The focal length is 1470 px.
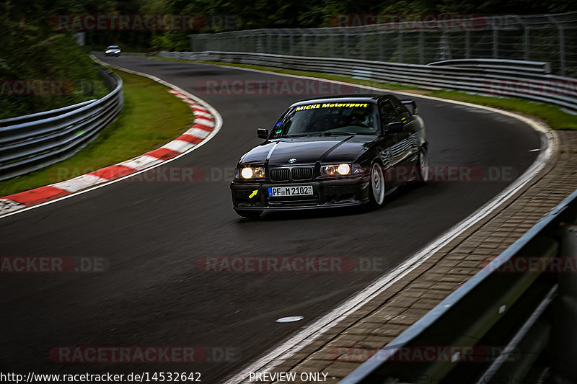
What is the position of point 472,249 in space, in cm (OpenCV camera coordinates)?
(168, 53, 1338)

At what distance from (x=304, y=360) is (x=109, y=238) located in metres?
8.67

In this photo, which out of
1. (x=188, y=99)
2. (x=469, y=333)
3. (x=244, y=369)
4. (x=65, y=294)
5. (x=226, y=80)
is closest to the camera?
(x=469, y=333)

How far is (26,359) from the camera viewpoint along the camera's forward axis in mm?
9437

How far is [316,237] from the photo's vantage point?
15531mm

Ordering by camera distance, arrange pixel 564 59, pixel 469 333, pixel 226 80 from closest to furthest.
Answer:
pixel 469 333, pixel 564 59, pixel 226 80

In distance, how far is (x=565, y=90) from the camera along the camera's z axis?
1421 inches

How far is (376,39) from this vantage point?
214ft

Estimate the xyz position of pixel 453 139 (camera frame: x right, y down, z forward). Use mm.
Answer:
(3299, -1054, 29422)

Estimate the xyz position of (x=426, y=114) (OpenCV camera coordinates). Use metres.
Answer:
(3.60, -2.03, 38.28)

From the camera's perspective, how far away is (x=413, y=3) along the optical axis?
239 feet

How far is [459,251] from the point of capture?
13305 mm

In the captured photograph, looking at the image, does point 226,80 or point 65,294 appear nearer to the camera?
point 65,294

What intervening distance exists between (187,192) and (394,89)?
30901 mm

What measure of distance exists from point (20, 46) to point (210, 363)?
33.2m

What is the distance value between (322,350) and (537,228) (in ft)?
9.65

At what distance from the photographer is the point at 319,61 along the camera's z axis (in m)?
68.6

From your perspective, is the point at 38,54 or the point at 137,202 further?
the point at 38,54

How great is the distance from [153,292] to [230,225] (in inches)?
216

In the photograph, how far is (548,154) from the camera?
953 inches

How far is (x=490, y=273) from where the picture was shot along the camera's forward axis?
5.31m

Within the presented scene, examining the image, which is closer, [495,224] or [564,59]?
[495,224]

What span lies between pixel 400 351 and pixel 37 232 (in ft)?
49.8
